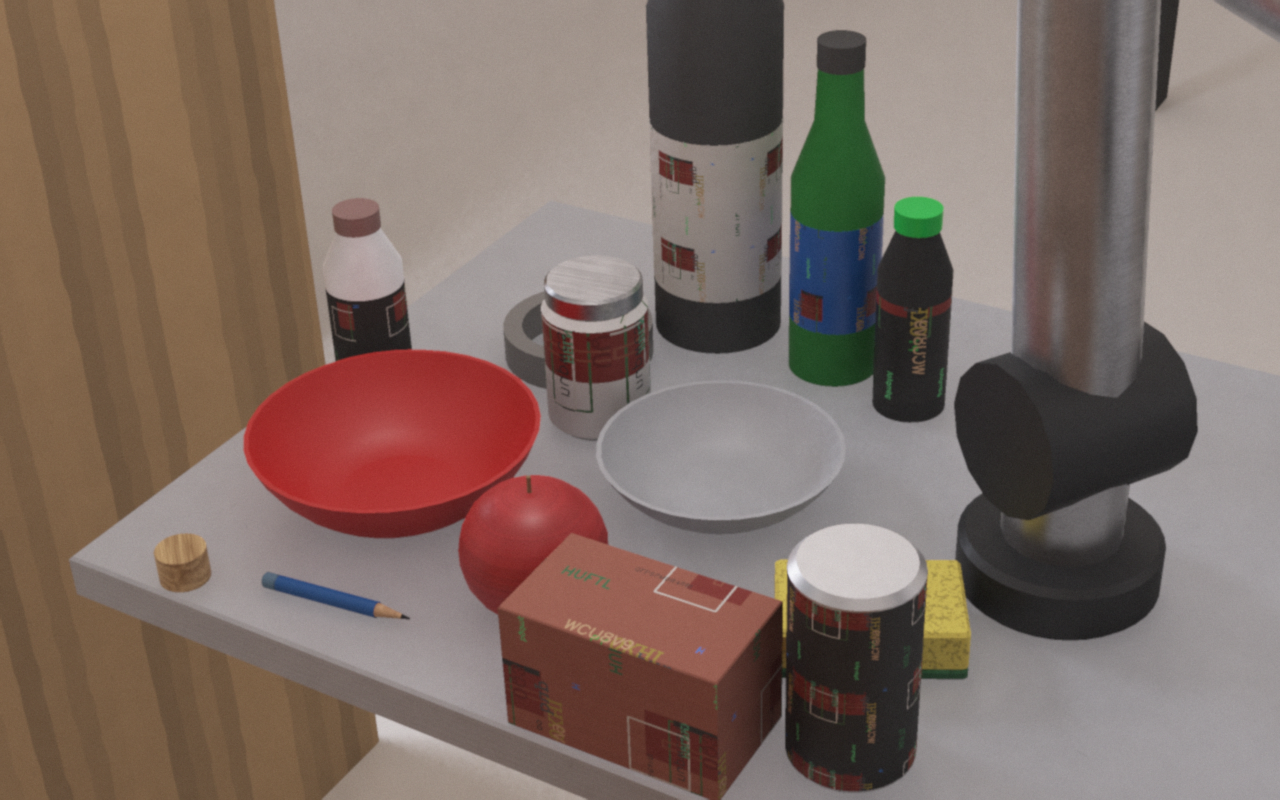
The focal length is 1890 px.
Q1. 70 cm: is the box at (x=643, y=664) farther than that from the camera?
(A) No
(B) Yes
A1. (B) Yes

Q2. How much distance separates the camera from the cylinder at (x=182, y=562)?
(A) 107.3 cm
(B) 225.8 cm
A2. (A) 107.3 cm

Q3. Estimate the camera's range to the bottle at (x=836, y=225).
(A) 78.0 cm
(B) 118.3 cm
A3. (B) 118.3 cm

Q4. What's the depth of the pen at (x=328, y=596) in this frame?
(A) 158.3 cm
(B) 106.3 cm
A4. (B) 106.3 cm

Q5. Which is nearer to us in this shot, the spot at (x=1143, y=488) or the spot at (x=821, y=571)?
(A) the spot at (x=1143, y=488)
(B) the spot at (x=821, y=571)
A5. (B) the spot at (x=821, y=571)

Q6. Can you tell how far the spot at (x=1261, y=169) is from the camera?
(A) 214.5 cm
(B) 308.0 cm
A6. (B) 308.0 cm

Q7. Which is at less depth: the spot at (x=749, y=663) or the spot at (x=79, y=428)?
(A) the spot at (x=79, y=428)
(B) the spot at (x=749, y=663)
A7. (B) the spot at (x=749, y=663)

